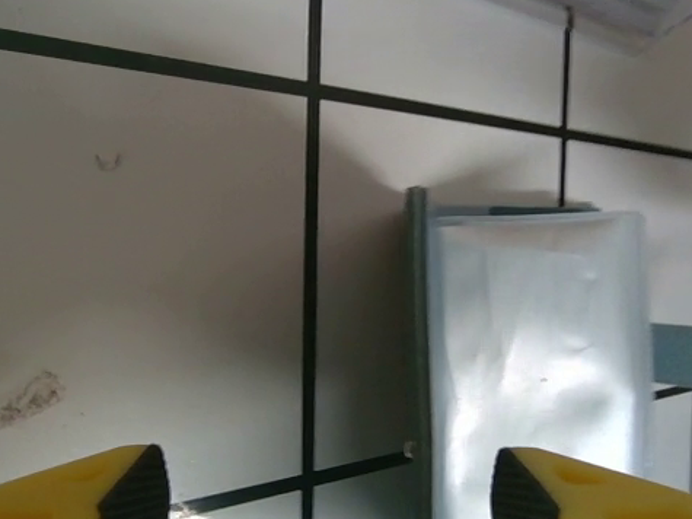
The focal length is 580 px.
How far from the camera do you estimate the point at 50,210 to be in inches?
4.41

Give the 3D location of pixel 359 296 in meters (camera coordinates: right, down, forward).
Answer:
(0.003, 0.010, 0.155)

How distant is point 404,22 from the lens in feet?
0.522

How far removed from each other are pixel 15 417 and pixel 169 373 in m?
0.031

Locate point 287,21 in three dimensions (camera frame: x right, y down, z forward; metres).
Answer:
(-0.014, -0.058, 0.139)

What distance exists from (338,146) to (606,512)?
0.105 meters

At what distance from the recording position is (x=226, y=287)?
134 mm

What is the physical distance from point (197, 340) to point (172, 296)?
12mm

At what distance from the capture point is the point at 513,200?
0.614 feet

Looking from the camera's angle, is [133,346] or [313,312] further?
[313,312]

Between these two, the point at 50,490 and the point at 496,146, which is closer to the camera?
the point at 50,490

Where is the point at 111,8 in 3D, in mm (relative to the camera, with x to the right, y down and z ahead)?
(-48, -52, 117)

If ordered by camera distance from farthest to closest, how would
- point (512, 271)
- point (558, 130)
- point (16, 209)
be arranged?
point (558, 130)
point (512, 271)
point (16, 209)

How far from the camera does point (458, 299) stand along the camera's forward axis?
0.523 ft

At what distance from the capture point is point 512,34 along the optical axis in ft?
0.602

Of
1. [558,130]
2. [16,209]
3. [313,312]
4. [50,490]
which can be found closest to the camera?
[50,490]

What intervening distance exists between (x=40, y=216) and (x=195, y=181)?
3.3 centimetres

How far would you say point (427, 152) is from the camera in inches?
6.53

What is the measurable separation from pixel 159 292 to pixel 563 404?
0.126 metres

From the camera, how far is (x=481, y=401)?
16.2cm

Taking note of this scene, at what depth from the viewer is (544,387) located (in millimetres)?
175

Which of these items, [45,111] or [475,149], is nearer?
[45,111]

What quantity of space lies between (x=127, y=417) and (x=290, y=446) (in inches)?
1.67
